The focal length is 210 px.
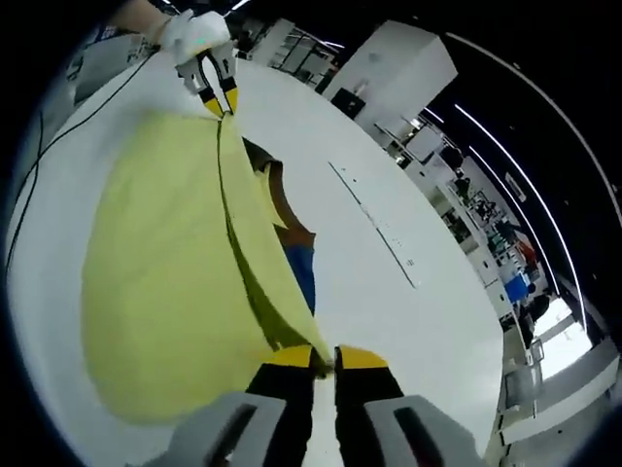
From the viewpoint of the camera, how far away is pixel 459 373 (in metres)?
0.243

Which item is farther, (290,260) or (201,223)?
(290,260)

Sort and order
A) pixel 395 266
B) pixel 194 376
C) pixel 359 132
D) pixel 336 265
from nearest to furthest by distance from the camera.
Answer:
pixel 194 376 < pixel 336 265 < pixel 395 266 < pixel 359 132

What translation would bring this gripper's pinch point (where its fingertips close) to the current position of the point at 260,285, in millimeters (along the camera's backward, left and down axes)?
(-17, 56, -29)

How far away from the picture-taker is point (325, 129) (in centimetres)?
54.1

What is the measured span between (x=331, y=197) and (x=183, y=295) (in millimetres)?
251

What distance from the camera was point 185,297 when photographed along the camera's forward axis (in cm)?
11.1

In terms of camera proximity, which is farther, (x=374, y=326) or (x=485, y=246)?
(x=485, y=246)

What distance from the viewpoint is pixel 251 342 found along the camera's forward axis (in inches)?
4.78

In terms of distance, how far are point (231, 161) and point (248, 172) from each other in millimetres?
30

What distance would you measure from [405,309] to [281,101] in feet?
2.177

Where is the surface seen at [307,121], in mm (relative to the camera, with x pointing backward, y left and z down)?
(-508, 42, -371)

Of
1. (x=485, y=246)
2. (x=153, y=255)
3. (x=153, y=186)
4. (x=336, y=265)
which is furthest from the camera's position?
(x=485, y=246)

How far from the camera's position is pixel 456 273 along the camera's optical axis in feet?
1.600

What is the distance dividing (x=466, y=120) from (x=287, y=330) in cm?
618.2

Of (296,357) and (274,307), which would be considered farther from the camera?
(274,307)

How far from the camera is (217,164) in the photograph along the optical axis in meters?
0.200

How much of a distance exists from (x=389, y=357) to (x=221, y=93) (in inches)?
23.63

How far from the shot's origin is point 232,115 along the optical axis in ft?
0.843

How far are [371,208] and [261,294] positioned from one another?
285 mm

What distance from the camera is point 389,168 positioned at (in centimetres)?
69.2

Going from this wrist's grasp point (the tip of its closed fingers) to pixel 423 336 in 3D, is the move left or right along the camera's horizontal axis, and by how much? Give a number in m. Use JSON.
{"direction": "right", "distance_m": 0.129}

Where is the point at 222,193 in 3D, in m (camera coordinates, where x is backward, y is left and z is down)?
(-0.183, 0.100, -0.057)

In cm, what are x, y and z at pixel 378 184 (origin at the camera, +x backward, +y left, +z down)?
(-48.5, -14.2, -16.4)

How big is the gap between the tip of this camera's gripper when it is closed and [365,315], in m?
0.087

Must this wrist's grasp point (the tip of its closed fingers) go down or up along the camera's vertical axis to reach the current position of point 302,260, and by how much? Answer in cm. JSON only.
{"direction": "up", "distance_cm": 4.6}

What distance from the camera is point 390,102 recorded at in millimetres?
2127
